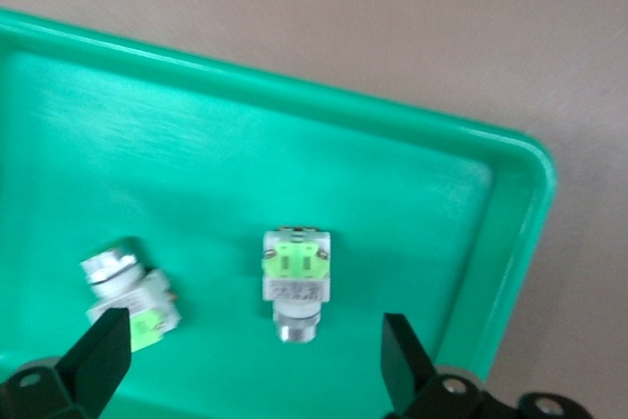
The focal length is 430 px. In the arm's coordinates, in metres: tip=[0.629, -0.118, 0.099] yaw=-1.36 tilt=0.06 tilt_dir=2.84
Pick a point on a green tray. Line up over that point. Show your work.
Green tray: at (81, 139)
Going straight down, the gripper lands at: (269, 268)
Offset right in the image ≈ -0.114 m
Offset up in the image ≈ 0.071 m
Image right, in the arm's axes = (cos(yaw), sin(yaw)) = (cos(-1.36), sin(-1.36)) = (0.209, -0.978)
Image up, in the arm's axes = (-sin(yaw), cos(yaw)) = (0.978, 0.209)
Move = offset right × image right + offset up × image up = -0.114 × (0.209, -0.978) + 0.071 × (0.978, 0.209) = (0.046, 0.126) m
Goal = tip + move = (0.629, -0.118) + (0.046, 0.126) = (0.675, 0.008) m
Length of the move = √(0.046² + 0.126²) = 0.134 m
Already lined up (within 0.02 m)? 0.134 ≥ 0.02, so no
